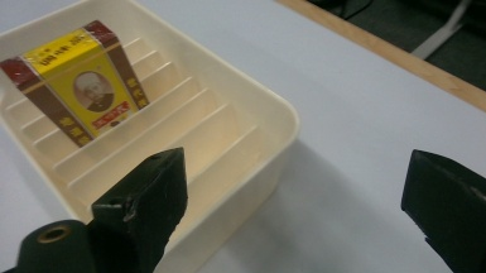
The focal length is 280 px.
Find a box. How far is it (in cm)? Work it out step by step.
Position in the image: (73, 75)
Edge pixels: (53, 40), (99, 134)
Apparent size = √((99 − 53)² + (134 − 40)²) = 105 px
Real size ≈ 6.3 cm
Depth = focal length × real size ÷ apparent size = 280 × 6.3 ÷ 105 = 16.8 cm
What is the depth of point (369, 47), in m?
0.39
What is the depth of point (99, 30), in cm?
16.5
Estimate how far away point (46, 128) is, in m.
0.21
